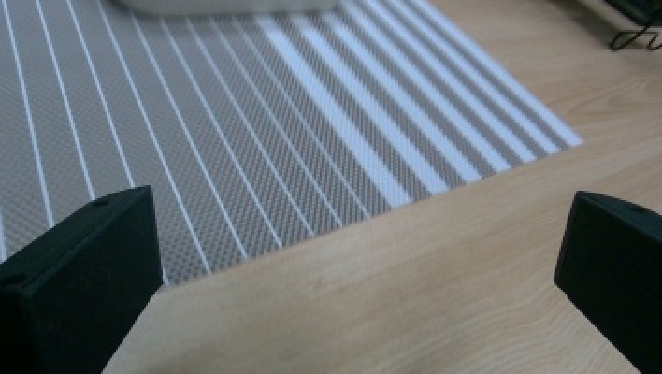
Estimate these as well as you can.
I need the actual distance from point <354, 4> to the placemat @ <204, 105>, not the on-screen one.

15.2 centimetres

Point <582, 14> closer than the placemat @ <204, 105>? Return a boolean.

false

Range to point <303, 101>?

19.5 centimetres

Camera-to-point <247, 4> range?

21.9 centimetres

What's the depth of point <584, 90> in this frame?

29.0 centimetres

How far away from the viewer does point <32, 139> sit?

14.1 centimetres

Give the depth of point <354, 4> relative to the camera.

27.7 centimetres

